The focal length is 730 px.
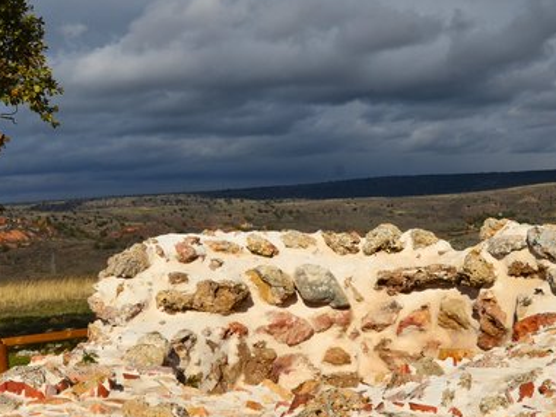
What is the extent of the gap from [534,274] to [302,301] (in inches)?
88.5

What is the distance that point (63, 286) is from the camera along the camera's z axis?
2486cm

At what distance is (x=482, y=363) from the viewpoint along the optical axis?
554cm

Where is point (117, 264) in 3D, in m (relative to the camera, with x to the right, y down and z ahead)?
(-1.60, 0.57, 7.31)

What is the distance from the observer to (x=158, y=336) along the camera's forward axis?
6.48 meters

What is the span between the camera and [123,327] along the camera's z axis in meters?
6.79

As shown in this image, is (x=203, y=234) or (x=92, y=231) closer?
(x=203, y=234)

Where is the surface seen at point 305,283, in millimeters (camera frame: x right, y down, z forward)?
(276, 745, 7136)

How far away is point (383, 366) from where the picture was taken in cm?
726

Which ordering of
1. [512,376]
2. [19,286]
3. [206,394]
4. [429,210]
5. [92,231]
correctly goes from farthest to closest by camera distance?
[429,210]
[92,231]
[19,286]
[206,394]
[512,376]

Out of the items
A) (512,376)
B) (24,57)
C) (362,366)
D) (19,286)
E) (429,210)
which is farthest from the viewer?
(429,210)

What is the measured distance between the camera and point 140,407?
506 centimetres

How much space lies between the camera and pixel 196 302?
688 cm

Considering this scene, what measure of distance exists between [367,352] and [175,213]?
67.5 m

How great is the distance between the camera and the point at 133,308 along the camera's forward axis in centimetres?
694

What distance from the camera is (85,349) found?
6256 millimetres

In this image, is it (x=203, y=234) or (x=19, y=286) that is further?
(x=19, y=286)

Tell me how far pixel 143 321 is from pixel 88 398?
164 cm

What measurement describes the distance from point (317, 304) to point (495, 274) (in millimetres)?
1757

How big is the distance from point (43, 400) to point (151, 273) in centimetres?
214

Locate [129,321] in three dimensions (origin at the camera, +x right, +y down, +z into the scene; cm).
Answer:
(-141, 108, 693)

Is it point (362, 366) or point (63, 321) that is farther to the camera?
point (63, 321)

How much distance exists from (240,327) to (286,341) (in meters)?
0.52
